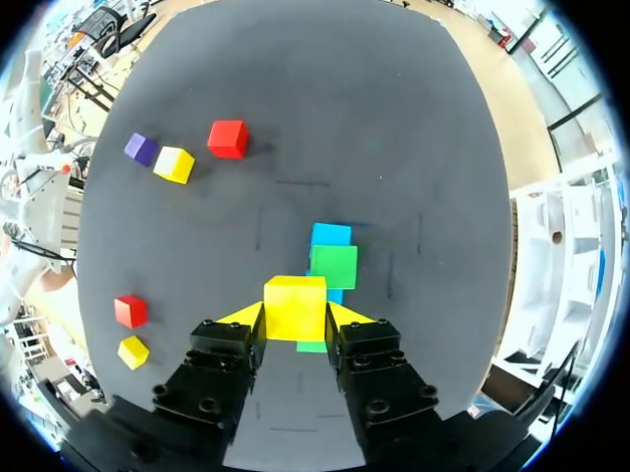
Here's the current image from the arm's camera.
(1) Which one is more in the foreground, the yellow cube @ [295, 307] or the green cube @ [335, 265]?
Solution: The yellow cube.
(2) camera to the blue cube @ [331, 235] distance pls
Report lengths in inches.
Solution: 6.7 in.
(3) how far away is the spot at pixel [446, 208] from the camera in this shot
Report lengths in inches.
Solution: 8.1 in.
(4) What's the distance from my viewpoint to the spot at pixel [338, 70], in inches?
Solution: 8.2 in.
(5) Checking: how far is the green cube @ [335, 265] from the yellow cube @ [295, 307], in inches?
Solution: 1.7 in.
